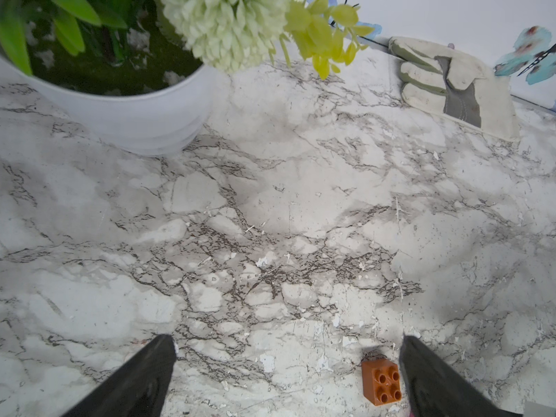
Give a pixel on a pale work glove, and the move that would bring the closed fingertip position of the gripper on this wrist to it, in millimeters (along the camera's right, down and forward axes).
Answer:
(452,82), offset (282, -244, 282)

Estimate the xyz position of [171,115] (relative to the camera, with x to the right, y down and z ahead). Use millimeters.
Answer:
(-69, -57, 156)

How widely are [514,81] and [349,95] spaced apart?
1.262ft

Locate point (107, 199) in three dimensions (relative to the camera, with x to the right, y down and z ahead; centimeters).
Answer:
(-15.7, -0.8, 22.0)

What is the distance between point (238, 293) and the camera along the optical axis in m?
0.23

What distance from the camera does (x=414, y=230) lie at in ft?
1.01

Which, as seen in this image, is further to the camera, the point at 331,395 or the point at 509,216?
the point at 509,216

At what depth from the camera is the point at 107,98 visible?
0.408 feet

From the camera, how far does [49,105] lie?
224 mm

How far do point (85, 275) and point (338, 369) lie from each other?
256 mm

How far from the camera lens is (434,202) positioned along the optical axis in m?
0.33

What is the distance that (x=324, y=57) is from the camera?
175mm

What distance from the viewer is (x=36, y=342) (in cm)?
18.6

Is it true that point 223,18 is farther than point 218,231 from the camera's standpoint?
No

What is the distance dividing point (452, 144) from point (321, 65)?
300 mm

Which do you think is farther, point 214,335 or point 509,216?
point 509,216

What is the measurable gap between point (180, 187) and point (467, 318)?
38.8 centimetres

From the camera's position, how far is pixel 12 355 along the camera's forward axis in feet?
0.59
